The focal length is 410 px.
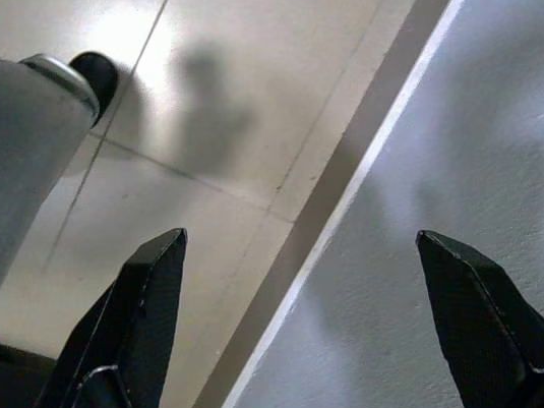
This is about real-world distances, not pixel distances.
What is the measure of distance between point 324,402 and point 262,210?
1.083 ft

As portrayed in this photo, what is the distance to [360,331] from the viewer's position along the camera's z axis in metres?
0.525

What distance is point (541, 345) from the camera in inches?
2.84

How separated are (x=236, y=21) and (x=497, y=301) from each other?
652mm

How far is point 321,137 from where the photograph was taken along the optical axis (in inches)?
29.23

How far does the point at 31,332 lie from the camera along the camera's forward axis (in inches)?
27.07

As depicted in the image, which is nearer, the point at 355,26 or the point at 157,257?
the point at 157,257

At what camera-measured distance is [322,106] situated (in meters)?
0.725

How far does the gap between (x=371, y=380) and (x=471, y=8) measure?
19.84 inches

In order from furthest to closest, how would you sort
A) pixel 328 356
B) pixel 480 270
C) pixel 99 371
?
pixel 328 356 > pixel 480 270 > pixel 99 371

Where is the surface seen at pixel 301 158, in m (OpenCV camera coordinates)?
(0.053, -0.083, 0.742)

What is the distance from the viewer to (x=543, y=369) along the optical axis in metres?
0.068

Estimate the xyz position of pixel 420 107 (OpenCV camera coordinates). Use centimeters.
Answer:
(21.3, -13.9, 58.8)

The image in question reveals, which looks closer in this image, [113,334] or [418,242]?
[113,334]

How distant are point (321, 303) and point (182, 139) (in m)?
0.340

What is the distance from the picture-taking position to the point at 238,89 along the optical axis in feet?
2.222

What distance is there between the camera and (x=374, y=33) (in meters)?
0.708

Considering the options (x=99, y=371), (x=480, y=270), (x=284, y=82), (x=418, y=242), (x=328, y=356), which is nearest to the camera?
(x=99, y=371)

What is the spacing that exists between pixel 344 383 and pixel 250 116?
0.431 meters

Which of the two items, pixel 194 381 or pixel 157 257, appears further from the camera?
pixel 194 381

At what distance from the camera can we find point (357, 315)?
1.776 feet

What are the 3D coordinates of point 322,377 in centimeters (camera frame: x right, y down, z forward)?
(6.9, 23.5, 56.8)

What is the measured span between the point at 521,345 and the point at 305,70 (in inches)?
26.76
